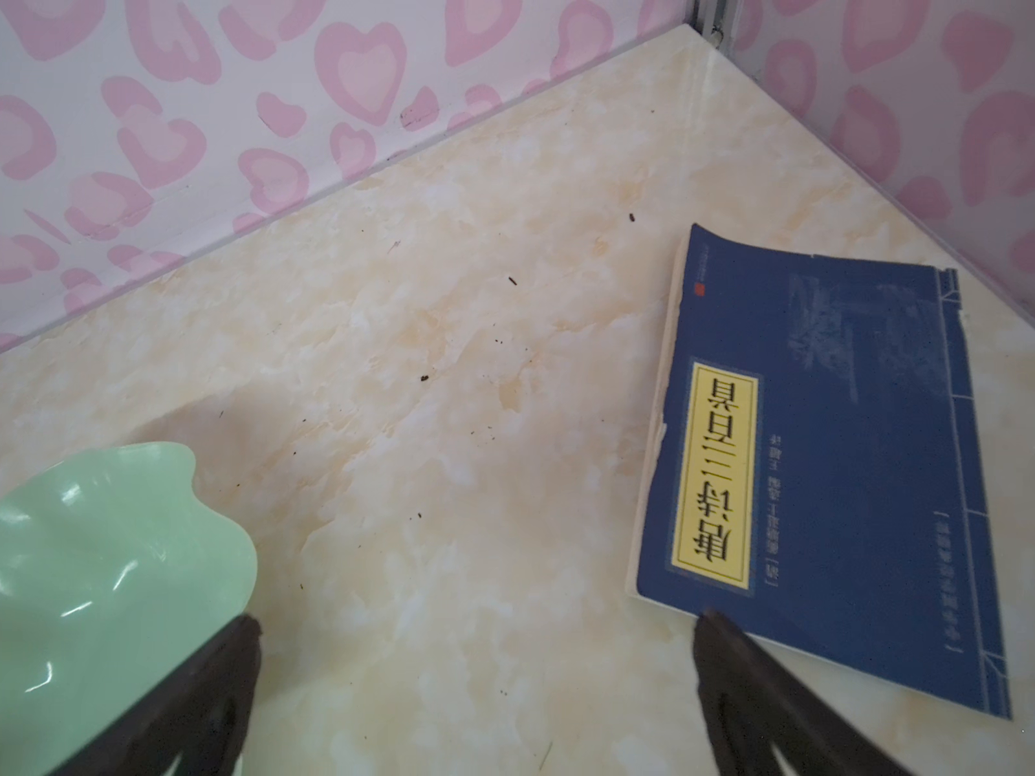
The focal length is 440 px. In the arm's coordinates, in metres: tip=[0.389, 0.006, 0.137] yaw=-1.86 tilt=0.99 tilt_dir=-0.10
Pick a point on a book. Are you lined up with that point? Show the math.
Book: pixel (831, 471)
Going straight down, the gripper lands at: (546, 638)
Gap right in the picture: about 0.129 m
Gap up in the picture: about 0.059 m
Picture right, in the arm's axes = (cos(yaw), sin(yaw)) = (cos(-1.86), sin(-1.86)) = (-0.285, -0.958)
Picture up, in the arm's axes = (-sin(yaw), cos(yaw)) = (0.958, -0.285)
Move = gap right * picture right + gap up * picture up = 0.129 * (-0.285, -0.958) + 0.059 * (0.958, -0.285) = (0.020, -0.140) m
New position = tip + move = (0.389, 0.006) + (0.020, -0.140) = (0.409, -0.134) m
Distance to move = sqrt(0.020^2 + (-0.140)^2) = 0.141 m
Lined up (within 0.02 m)? 0.141 >= 0.02, so no
